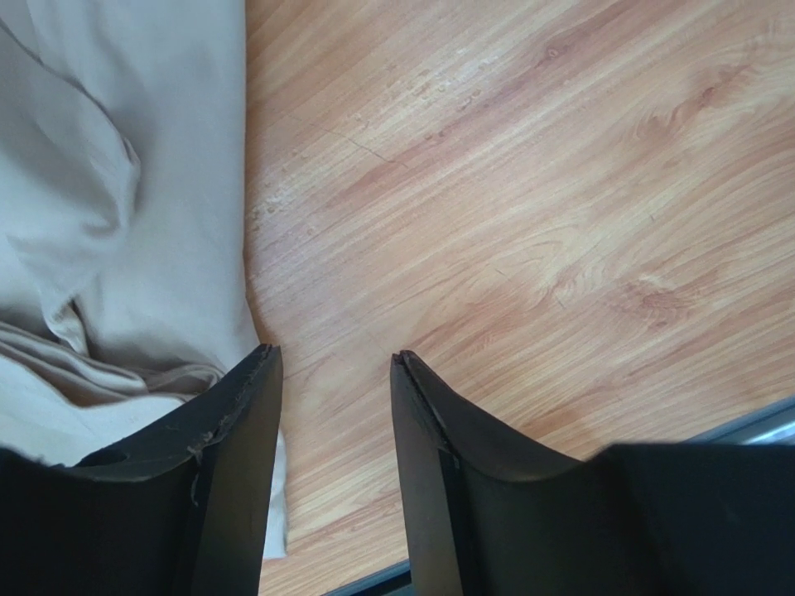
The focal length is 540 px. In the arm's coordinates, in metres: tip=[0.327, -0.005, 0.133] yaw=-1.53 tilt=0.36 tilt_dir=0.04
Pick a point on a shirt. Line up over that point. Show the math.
Shirt: at (25, 212)
Where the gripper would land: (336, 205)
Error right in the picture ~ -0.138 m
Error up in the picture ~ 0.006 m
Picture right, in the arm's axes = (cos(yaw), sin(yaw)) = (cos(-1.53), sin(-1.53)) = (0.041, -0.999)
Picture up, in the arm's axes = (-sin(yaw), cos(yaw)) = (0.999, 0.041)
Move = error right * picture right + error up * picture up = -0.138 * (0.041, -0.999) + 0.006 * (0.999, 0.041) = (0.000, 0.138) m
New position = tip + move = (0.327, -0.005) + (0.000, 0.138) = (0.327, 0.133) m
Length of the move = sqrt(0.000**2 + 0.138**2) = 0.138 m
Lined up before the move (within 0.02 m)? 0.138 >= 0.02, so no
